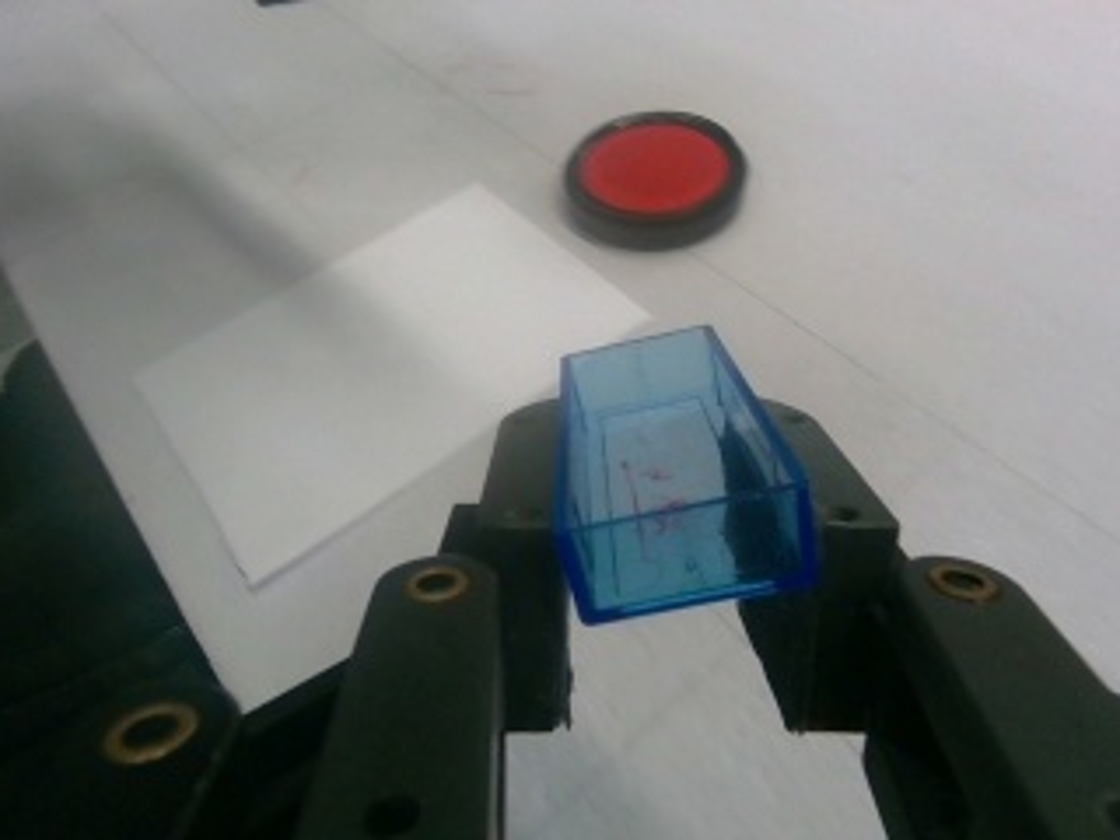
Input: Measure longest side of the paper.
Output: ~14.7cm
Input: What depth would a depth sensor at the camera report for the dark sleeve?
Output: ~25.3cm
